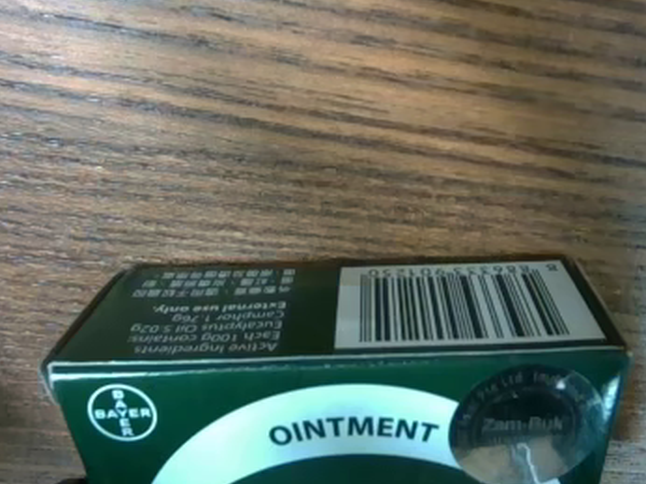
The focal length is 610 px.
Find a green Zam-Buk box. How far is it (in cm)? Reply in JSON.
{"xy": [340, 415], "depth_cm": 6.8}
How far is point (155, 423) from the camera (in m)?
0.068
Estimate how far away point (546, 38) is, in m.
0.073
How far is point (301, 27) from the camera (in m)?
0.072
